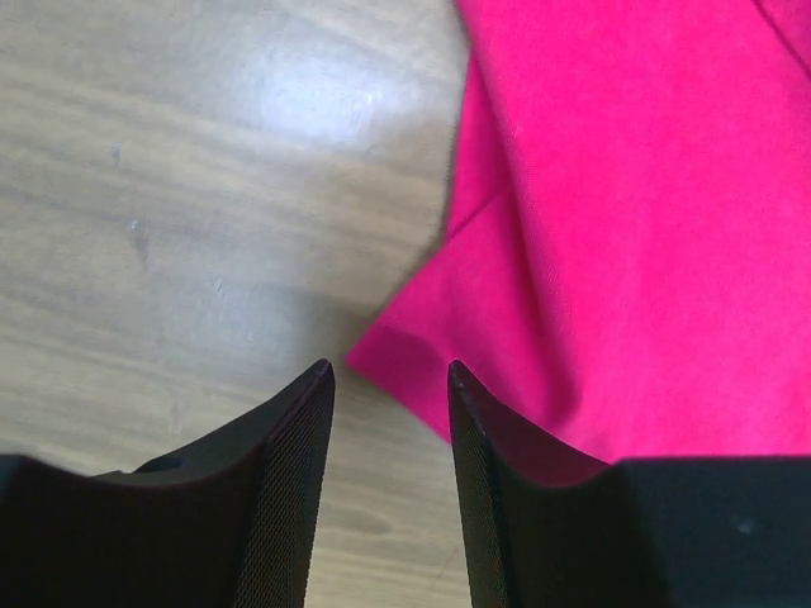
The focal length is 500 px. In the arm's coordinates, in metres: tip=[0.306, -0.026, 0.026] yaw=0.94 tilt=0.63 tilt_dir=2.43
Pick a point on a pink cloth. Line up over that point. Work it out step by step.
Pink cloth: pixel (617, 281)
Spot straight below the gripper: (386, 358)
Error right in the image ≈ 0.072 m
Error up in the image ≈ 0.025 m
Image right, in the arm's axes = (cos(yaw), sin(yaw)) = (cos(0.94), sin(0.94)) = (0.590, 0.808)
Image up, in the arm's axes = (-sin(yaw), cos(yaw)) = (-0.808, 0.590)
Move = error right · image right + error up · image up = 0.072 · (0.590, 0.808) + 0.025 · (-0.808, 0.590) = (0.022, 0.073) m
Goal = tip + move = (0.306, -0.026) + (0.022, 0.073) = (0.328, 0.047) m
Length of the move = √(0.022² + 0.073²) = 0.076 m
Lined up before the move (within 0.02 m)? 0.076 ≥ 0.02, so no
